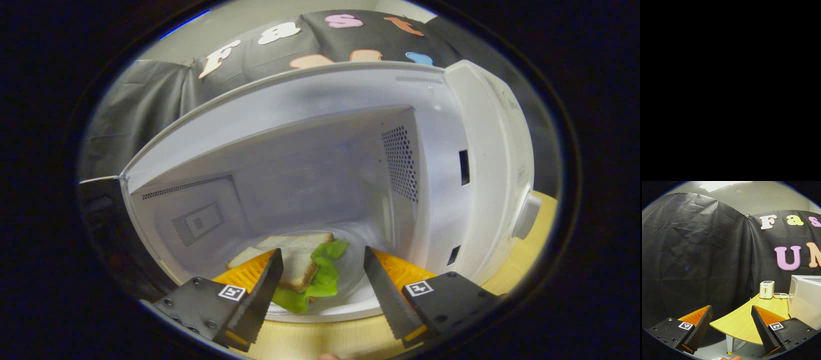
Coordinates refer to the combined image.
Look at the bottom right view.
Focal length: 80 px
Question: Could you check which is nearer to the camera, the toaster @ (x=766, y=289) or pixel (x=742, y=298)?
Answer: the toaster @ (x=766, y=289)

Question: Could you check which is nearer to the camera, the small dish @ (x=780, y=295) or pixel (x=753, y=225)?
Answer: the small dish @ (x=780, y=295)

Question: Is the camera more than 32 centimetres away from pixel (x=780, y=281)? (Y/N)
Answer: Y

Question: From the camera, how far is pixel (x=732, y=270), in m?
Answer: ~0.74 metres

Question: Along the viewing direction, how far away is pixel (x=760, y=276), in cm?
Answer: ~95 centimetres

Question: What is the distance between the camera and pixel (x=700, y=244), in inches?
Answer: ~20 inches

